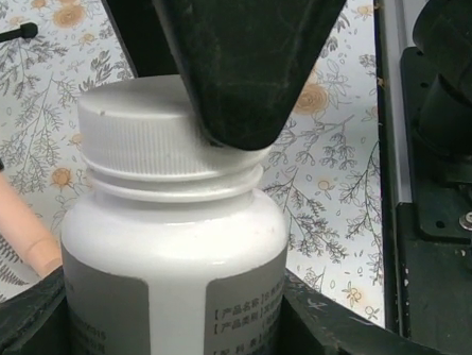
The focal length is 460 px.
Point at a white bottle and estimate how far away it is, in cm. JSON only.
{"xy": [174, 237], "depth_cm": 8.1}
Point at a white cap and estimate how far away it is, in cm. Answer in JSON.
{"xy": [146, 145], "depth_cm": 7.8}
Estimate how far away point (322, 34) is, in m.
0.070
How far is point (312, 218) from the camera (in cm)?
36.8
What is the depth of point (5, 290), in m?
0.374
